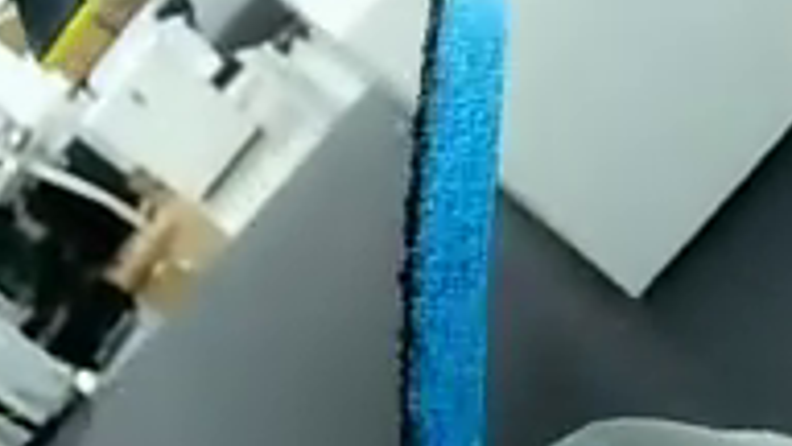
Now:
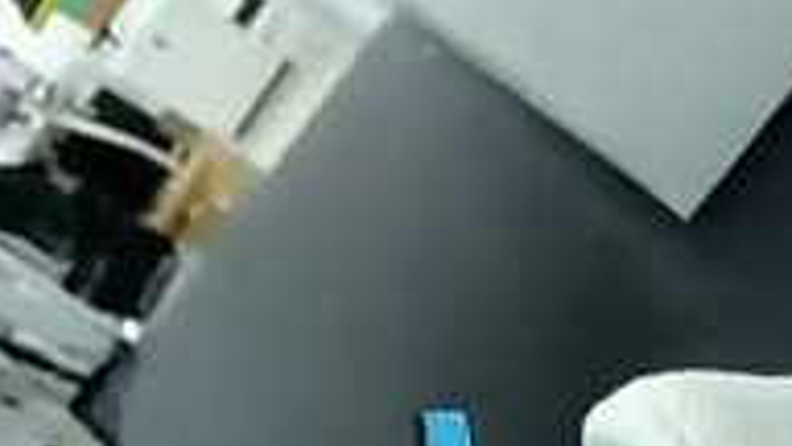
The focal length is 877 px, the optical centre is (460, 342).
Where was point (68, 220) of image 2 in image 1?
[31, 268]
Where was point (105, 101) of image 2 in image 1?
[77, 152]
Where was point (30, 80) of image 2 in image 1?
[6, 123]
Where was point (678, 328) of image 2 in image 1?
[623, 395]
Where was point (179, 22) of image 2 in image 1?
[157, 80]
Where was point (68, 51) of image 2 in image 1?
[45, 98]
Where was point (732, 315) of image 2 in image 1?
[673, 388]
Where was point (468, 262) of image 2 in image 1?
hidden
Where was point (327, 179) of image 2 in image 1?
[295, 243]
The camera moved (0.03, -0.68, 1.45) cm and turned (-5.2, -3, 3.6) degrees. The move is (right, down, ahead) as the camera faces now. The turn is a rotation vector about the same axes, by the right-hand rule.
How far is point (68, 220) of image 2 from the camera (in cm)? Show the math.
Same point in image 1: (31, 268)
Lens distortion: too large to triangulate
Depth by eye ≈ 385.6 cm
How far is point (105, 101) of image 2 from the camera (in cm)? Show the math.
Same point in image 1: (77, 152)
Lens distortion: too large to triangulate
Depth by eye ≈ 408.8 cm
